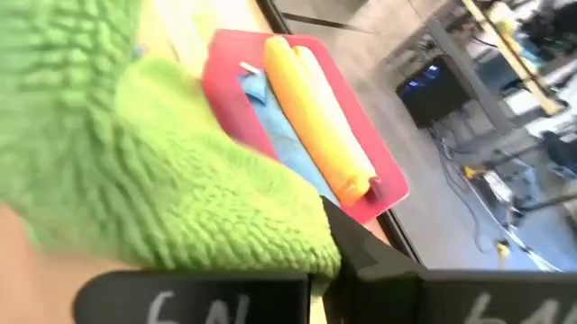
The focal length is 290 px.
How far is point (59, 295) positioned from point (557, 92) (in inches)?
130.33

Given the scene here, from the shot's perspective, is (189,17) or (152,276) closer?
(152,276)

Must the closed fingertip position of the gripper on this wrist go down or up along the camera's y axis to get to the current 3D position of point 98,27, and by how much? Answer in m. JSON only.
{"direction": "up", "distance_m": 0.049}

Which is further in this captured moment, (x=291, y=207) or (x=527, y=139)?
(x=527, y=139)

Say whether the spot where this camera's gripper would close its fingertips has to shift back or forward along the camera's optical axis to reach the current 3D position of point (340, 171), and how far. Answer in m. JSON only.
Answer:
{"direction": "forward", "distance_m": 0.215}

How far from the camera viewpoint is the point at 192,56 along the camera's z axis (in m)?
0.35

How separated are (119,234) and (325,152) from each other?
0.28 meters

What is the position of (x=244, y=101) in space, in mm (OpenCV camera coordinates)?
(-45, -62, 301)

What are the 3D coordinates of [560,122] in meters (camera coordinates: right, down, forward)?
(2.381, -0.342, 2.541)

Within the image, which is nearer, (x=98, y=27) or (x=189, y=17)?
(x=98, y=27)

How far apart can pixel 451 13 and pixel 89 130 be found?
3.18 m

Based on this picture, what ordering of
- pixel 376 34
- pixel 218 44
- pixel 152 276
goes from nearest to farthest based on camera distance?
1. pixel 152 276
2. pixel 218 44
3. pixel 376 34

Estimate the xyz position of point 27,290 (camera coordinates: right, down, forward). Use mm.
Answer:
(-164, 81, 182)

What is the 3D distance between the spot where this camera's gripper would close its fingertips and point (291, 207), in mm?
25

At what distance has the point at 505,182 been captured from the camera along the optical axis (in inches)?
114.98

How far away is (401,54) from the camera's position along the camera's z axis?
3.06 meters

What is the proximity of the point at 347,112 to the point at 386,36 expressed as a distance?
3.33 m

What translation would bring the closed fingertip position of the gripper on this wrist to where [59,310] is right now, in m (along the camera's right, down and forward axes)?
(-0.158, 0.077, 0.077)

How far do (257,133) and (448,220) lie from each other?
7.556 ft

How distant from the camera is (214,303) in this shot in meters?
0.04

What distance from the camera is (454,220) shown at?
7.354 ft

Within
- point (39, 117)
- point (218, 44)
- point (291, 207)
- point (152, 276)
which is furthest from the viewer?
point (218, 44)

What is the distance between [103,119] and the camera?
0.215 feet

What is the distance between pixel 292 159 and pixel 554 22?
320.3 cm

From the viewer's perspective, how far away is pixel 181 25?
1.195 ft

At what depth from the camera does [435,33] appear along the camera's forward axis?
8.565 ft

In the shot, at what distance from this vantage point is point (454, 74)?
2.46 metres
